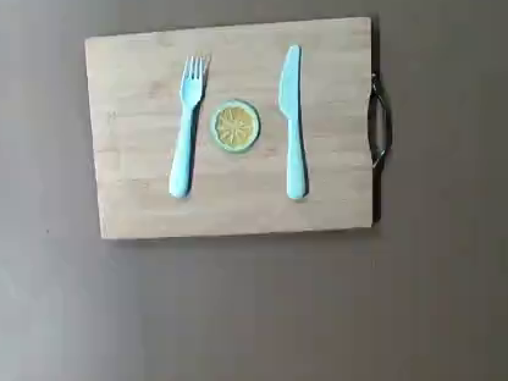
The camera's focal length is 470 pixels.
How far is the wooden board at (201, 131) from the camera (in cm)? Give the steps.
Actual size ≈ 32.9 cm
Endpoints: (93, 137), (367, 122)
Size in pixels = √((367 - 93)² + (137 - 122)²) = 274 px
Distance = focal length × actual size / size in pixels = 470 × 32.9 / 274 = 56.4 cm
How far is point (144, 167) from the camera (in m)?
0.58
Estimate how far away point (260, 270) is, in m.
0.60
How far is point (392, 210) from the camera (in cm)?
57.4
